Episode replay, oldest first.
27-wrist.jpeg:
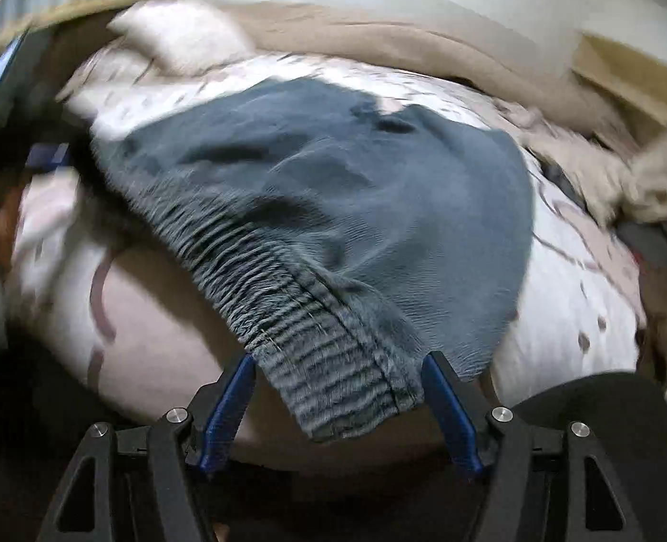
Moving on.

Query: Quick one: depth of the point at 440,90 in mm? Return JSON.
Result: {"answer_mm": 862}
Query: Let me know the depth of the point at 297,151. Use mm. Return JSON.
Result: {"answer_mm": 260}
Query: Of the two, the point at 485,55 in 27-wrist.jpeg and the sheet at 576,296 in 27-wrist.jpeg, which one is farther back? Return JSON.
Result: {"answer": "point at 485,55 in 27-wrist.jpeg"}
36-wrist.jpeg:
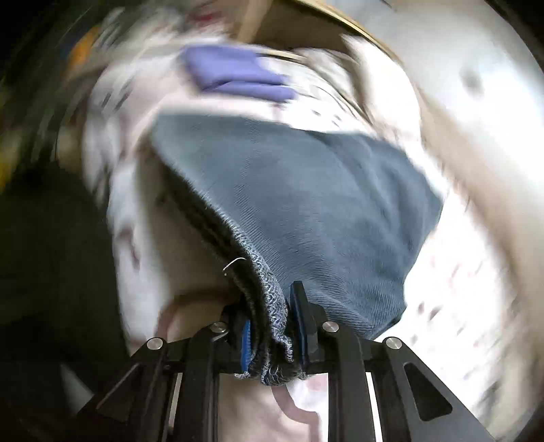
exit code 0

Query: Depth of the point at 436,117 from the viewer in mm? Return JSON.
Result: {"answer_mm": 659}
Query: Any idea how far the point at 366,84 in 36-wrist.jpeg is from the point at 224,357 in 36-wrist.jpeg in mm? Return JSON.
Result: {"answer_mm": 739}
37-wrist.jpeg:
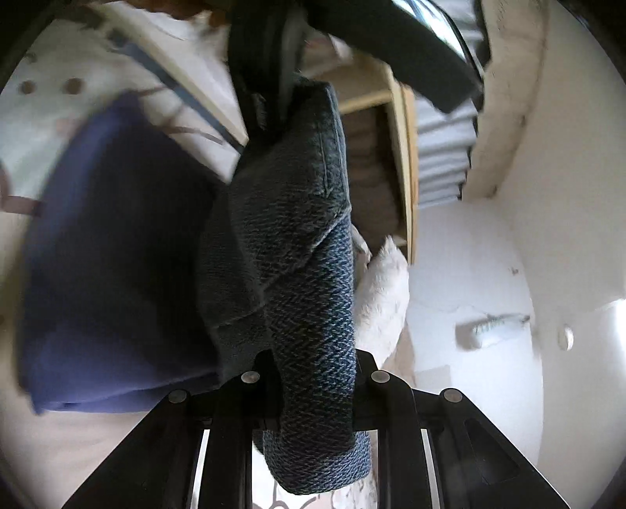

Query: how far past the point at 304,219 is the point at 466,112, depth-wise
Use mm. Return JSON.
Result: {"answer_mm": 568}
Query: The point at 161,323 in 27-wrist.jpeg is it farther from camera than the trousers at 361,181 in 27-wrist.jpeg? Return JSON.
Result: {"answer": false}
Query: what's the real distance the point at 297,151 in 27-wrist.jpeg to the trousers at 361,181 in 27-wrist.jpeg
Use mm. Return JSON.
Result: {"answer_mm": 71}
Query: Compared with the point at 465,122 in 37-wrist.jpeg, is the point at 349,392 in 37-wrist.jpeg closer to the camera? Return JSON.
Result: {"answer": true}
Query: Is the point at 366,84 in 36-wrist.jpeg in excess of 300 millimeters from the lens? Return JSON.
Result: {"answer": true}
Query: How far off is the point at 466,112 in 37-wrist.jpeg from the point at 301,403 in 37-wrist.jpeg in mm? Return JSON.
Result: {"answer_mm": 1061}
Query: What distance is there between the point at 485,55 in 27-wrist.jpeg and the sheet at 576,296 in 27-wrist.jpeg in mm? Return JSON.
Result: {"answer_mm": 1152}
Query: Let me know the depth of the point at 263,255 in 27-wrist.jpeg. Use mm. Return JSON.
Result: {"answer_mm": 140}
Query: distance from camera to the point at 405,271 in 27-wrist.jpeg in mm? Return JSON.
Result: {"answer_mm": 187}
